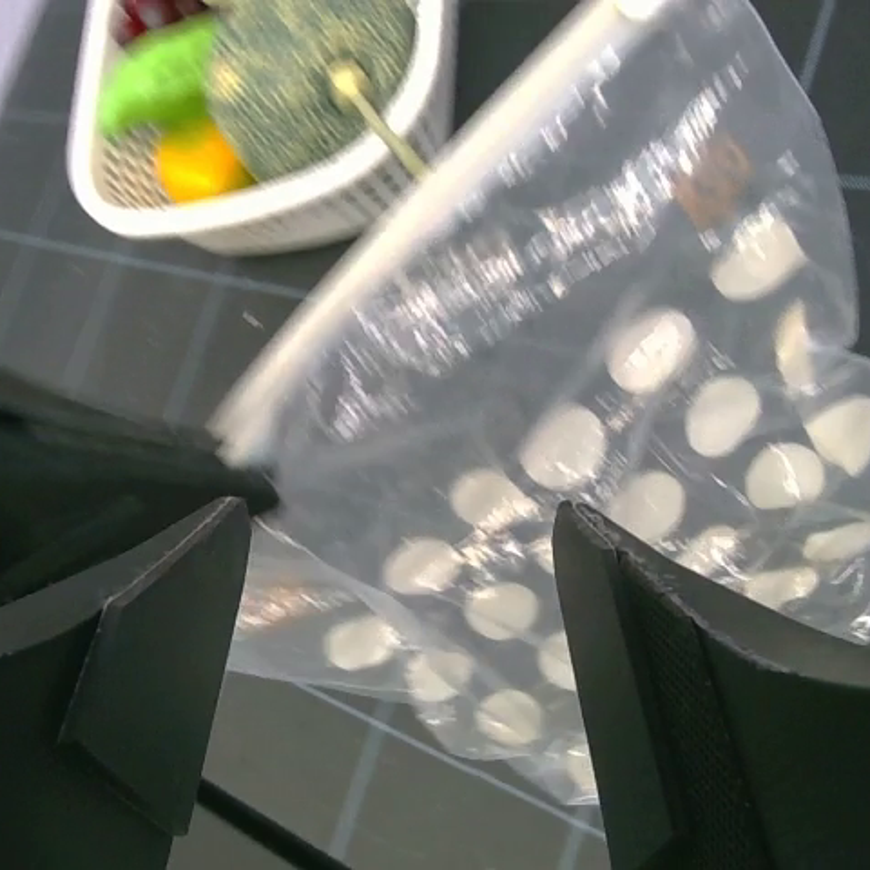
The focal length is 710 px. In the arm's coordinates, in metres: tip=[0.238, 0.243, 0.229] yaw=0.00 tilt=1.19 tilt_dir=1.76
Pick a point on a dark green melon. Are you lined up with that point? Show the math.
Dark green melon: pixel (276, 113)
Going straight down, the gripper lands at: (591, 585)
Gap right in the image ≈ -0.116 m
Gap up in the image ≈ 0.218 m
Image right, in the arm's axes = (cos(yaw), sin(yaw)) = (cos(0.00), sin(0.00)) = (1.000, 0.000)
Image up, in the arm's axes = (-sin(yaw), cos(yaw)) = (0.000, 1.000)
Move = gap right · image right + gap up · image up = -0.116 · (1.000, 0.000) + 0.218 · (0.000, 1.000) = (-0.116, 0.218) m
New position = tip + move = (0.238, 0.243) + (-0.116, 0.218) = (0.122, 0.461) m
Length of the move = √((-0.116)² + 0.218²) = 0.247 m
Lined up (within 0.02 m)? 0.247 ≥ 0.02, so no
